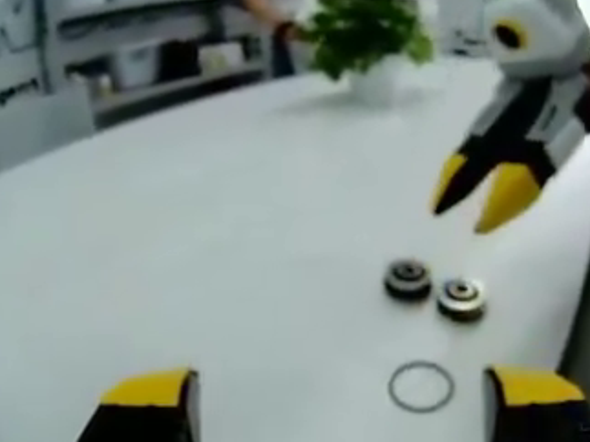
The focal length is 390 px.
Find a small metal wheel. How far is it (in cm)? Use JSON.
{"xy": [406, 276], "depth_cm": 32.3}
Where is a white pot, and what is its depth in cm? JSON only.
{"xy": [375, 88], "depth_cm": 96.7}
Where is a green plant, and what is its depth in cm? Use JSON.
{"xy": [353, 30], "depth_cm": 88.1}
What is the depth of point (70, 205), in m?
0.548
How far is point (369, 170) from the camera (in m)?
0.585
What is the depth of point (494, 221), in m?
0.221
